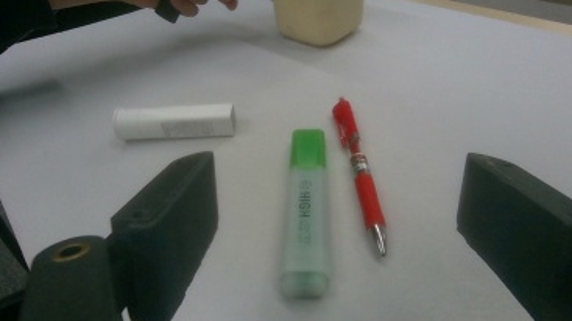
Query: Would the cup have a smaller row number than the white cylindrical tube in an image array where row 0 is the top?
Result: Yes.
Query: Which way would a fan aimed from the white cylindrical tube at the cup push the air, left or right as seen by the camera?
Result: Right.
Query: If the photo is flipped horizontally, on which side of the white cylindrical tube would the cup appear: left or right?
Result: Left.
